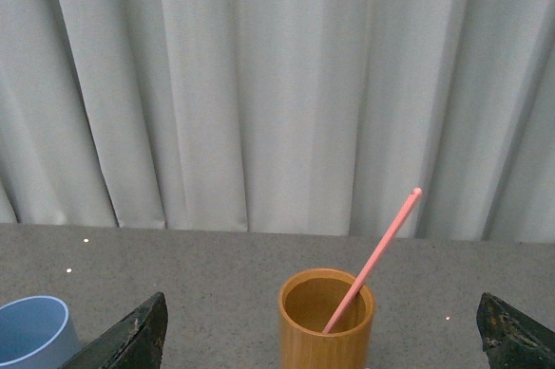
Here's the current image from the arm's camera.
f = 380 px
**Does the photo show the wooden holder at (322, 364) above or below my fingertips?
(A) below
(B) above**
A

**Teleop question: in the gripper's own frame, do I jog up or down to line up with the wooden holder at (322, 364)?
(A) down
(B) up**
A

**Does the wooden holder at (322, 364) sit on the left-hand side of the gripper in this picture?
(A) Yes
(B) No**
B

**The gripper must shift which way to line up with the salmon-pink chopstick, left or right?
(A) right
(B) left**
A

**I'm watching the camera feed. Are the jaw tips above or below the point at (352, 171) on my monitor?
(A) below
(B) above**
A

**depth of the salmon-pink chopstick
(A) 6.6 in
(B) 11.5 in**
B

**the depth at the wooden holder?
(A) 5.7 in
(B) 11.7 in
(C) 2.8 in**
B

